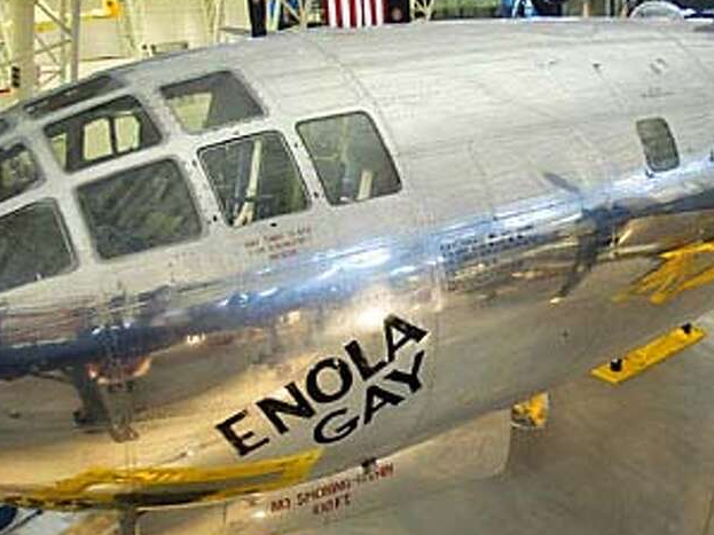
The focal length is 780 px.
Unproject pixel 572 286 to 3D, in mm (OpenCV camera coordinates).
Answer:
(1451, 130, 5087)

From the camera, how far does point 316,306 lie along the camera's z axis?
429 cm

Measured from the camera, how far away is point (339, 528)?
8.47 m

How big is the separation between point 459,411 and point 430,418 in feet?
0.85

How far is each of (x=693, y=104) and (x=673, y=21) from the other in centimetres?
204

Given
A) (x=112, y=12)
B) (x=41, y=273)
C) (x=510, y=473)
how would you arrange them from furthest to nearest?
(x=112, y=12) → (x=510, y=473) → (x=41, y=273)

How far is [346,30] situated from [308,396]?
2.93 meters

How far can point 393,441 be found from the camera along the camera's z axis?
16.1 ft

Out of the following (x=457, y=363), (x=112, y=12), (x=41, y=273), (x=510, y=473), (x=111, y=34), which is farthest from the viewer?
(x=111, y=34)

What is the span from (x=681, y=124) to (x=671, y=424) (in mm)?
5296

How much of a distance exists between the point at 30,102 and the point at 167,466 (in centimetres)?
232

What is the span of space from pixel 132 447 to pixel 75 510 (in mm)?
755

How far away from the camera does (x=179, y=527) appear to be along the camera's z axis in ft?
15.9

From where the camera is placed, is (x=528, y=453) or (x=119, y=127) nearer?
(x=119, y=127)

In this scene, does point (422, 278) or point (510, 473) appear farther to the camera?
point (510, 473)

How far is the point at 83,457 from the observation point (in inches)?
164

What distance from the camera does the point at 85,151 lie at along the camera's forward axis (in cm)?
437

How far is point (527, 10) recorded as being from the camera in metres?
46.3

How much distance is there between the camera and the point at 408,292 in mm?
4472

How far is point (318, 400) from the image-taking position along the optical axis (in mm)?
4435

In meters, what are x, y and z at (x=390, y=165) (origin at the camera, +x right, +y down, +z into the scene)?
(0.21, -0.60, 4.64)

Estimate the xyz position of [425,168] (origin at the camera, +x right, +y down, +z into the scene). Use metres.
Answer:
(0.42, -0.59, 4.69)
